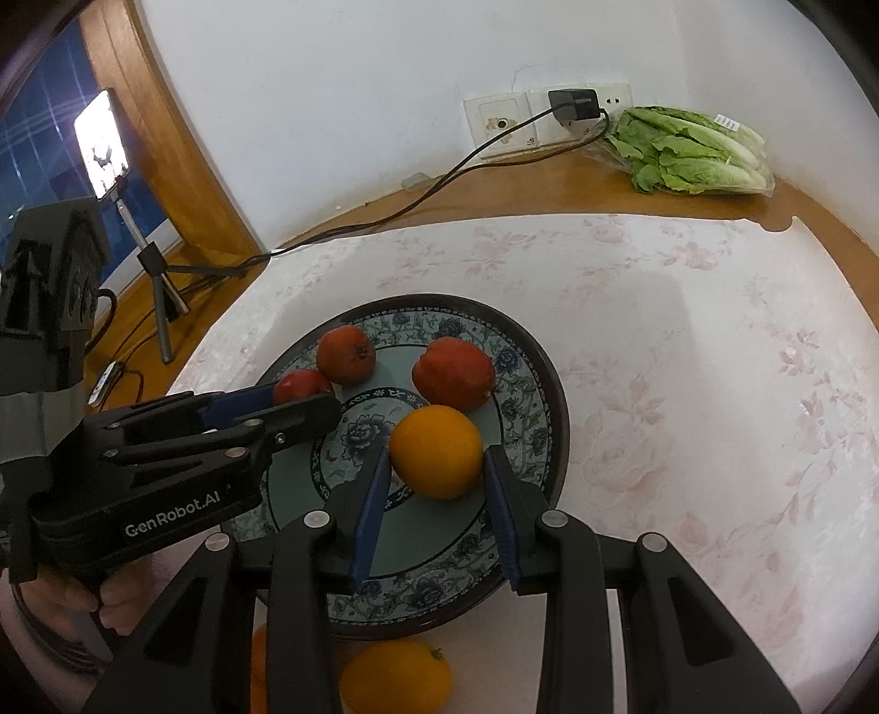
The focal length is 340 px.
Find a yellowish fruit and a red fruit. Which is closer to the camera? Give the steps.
Yellowish fruit: pixel (434, 450), depth ≈ 11.1 cm
Red fruit: pixel (453, 375), depth ≈ 13.6 cm
Comparison: 11.1 < 13.6
Closer to the camera: yellowish fruit
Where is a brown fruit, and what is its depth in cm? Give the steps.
Pixel: (346, 353)
Opposite edges: (346, 325), (346, 385)
Size in the image = 385 - 325 = 60 px
True size ≈ 3.1 cm
Distance from the camera = focal length × true size / size in the image = 340 × 3.1 / 60 = 17.6 cm
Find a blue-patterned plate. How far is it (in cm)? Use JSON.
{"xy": [434, 566], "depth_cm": 10.9}
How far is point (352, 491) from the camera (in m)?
0.09
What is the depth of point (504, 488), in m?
0.09
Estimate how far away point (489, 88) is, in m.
0.32
